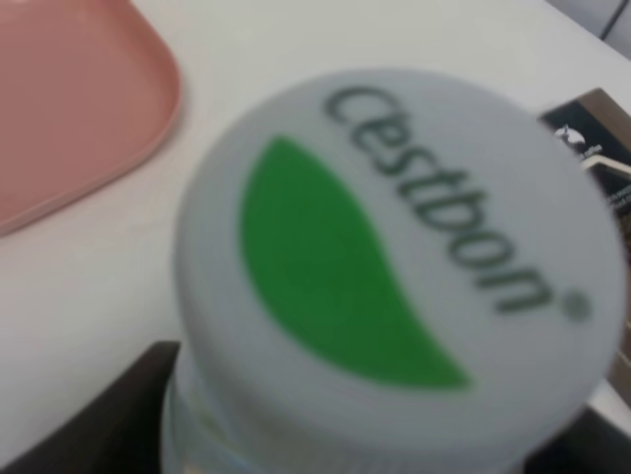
Does point <153, 250> or point <455, 59> sit farther from the camera?
point <455, 59>

Need depth of point <135, 396> from the camera. Give it in centimetres. Leave out the unit.
9.4

I'm trying to figure out if point <156, 338> or point <69, 102> is closer to the camera. Which?
point <156, 338>

From this vantage point, how far off is point <379, 44>? Give it in centimetres. Leave out the unit.
29.8

Let me check the distance from point <156, 338> to point <69, 102>. Give it in centimetres. Leave out the unit.
11.6

What's the camera depth reading for point <69, 104>? Give it in centimetres. Leave out the unit.
26.2

